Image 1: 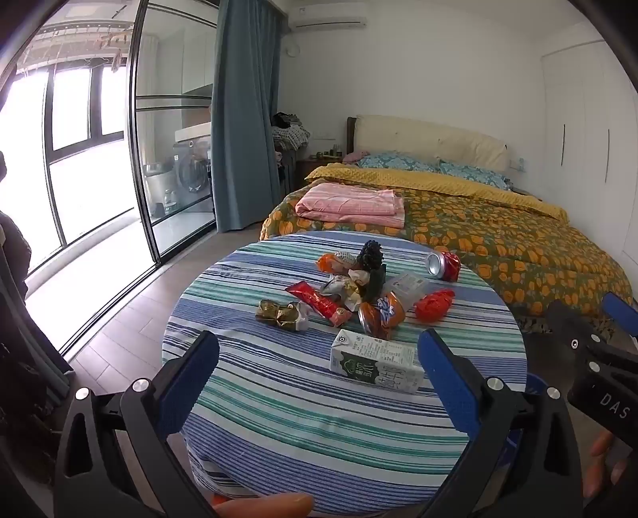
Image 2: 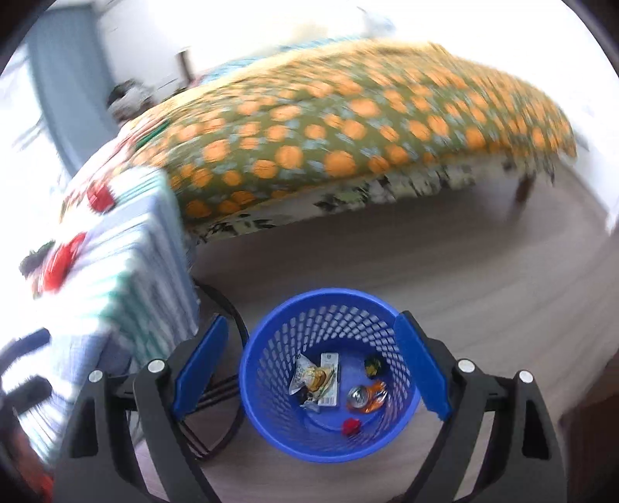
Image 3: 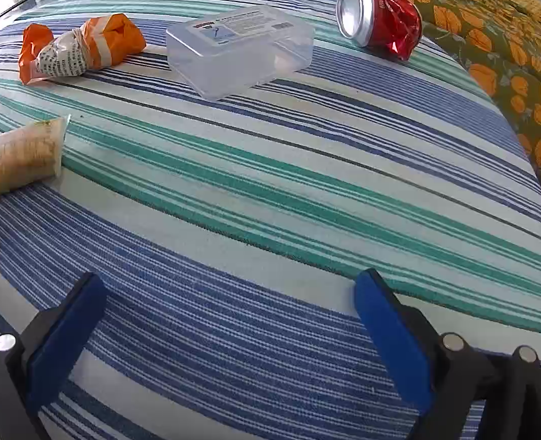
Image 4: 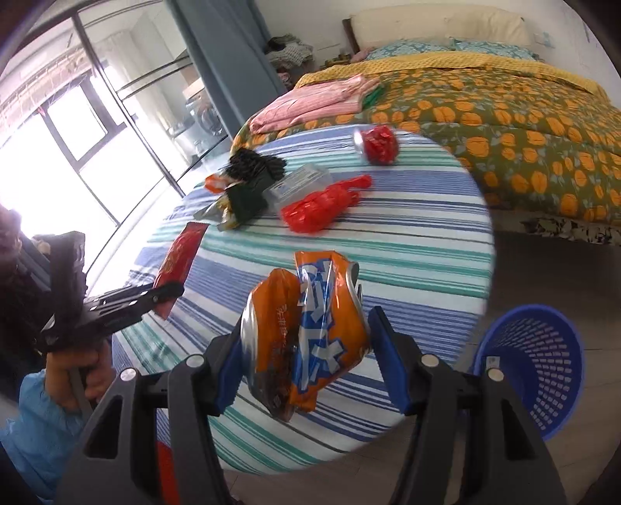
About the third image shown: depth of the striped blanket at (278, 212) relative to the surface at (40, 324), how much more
6.9 cm
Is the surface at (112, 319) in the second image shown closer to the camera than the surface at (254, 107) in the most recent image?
yes
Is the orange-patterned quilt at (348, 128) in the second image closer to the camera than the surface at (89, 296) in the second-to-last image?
no
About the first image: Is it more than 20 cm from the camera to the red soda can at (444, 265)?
yes
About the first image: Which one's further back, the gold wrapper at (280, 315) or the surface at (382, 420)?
the gold wrapper at (280, 315)
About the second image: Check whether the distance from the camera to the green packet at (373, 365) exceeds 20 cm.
yes
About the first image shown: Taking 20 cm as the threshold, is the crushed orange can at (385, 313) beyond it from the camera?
yes
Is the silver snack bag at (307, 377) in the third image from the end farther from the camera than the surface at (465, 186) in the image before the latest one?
yes
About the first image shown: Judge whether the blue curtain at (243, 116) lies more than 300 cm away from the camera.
no
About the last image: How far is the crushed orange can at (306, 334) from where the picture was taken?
9.3 cm
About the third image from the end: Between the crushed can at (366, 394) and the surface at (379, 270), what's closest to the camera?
the crushed can at (366, 394)
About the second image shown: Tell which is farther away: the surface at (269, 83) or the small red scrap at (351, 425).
the surface at (269, 83)
